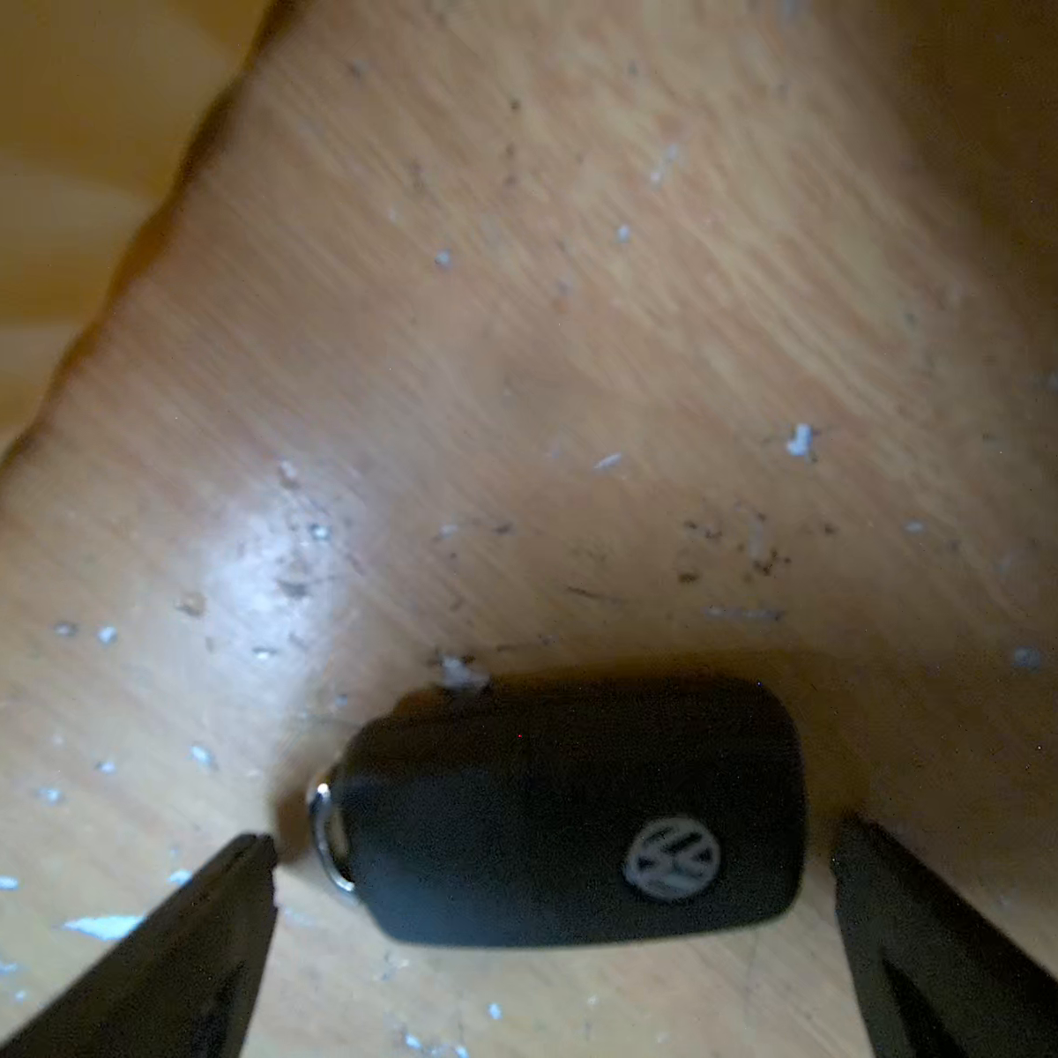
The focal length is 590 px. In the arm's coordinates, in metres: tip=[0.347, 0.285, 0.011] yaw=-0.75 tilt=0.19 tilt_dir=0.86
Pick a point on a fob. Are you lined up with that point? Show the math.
Fob: at (574, 813)
Where the gripper would land: (544, 861)
Error right in the image: about 0.004 m
Error up in the image: about 0.021 m
Image right, in the arm's axes = (cos(yaw), sin(yaw)) = (cos(-0.75), sin(-0.75)) = (0.732, -0.682)
Image up, in the arm's axes = (-sin(yaw), cos(yaw)) = (0.682, 0.732)
Move = error right * image right + error up * image up = 0.004 * (0.732, -0.682) + 0.021 * (0.682, 0.732) = (0.017, 0.013) m
New position = tip + move = (0.347, 0.285) + (0.017, 0.013) = (0.364, 0.298) m
Distance to move = sqrt(0.017^2 + 0.013^2) = 0.021 m
Lined up (within 0.02 m)? 0.021 >= 0.02, so no
